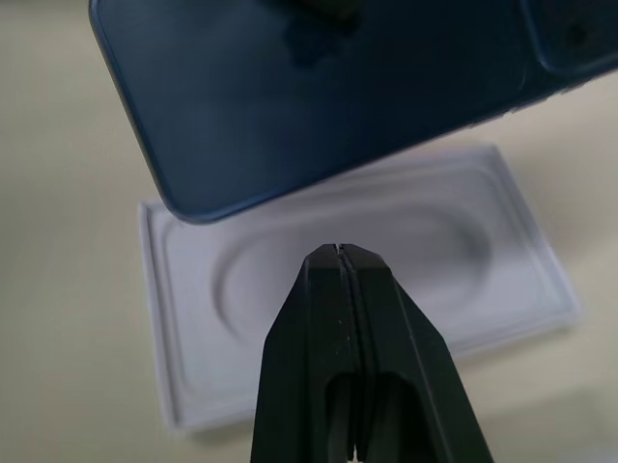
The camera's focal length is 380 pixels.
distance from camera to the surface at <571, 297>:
174 millimeters
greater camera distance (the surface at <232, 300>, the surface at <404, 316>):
the surface at <232, 300>
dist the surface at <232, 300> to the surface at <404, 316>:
108 millimeters
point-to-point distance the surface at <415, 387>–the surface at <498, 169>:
183 millimeters
